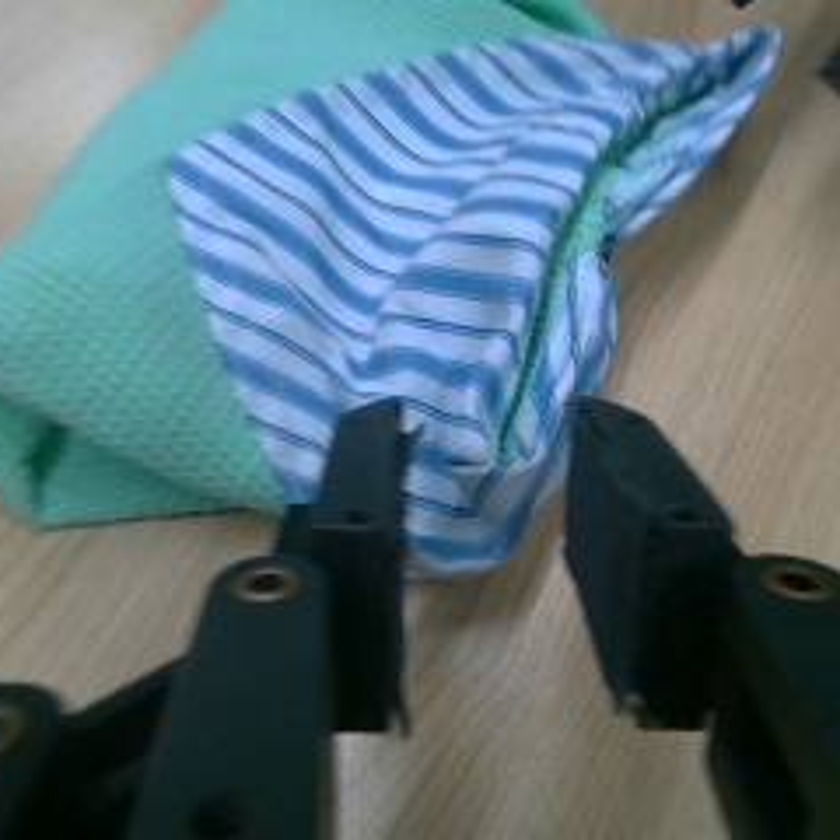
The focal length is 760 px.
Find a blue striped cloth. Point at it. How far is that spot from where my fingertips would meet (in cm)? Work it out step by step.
Where the fingertips would meet: pixel (474, 470), depth ≈ 11.4 cm
Blue striped cloth: pixel (411, 208), depth ≈ 15.6 cm
Ahead = object depth - fingertip depth = 15.6 - 11.4 = 4.2 cm
Right of the fingertips ≈ -0.9 cm
Down from the fingertips ≈ -5.1 cm
Distance = √(ahead² + right² + down²) = √(4.2² + (-0.9)² + (-5.1)²) = 6.7 cm
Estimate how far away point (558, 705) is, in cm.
12.4
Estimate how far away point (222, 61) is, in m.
0.181
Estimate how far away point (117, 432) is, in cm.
12.4
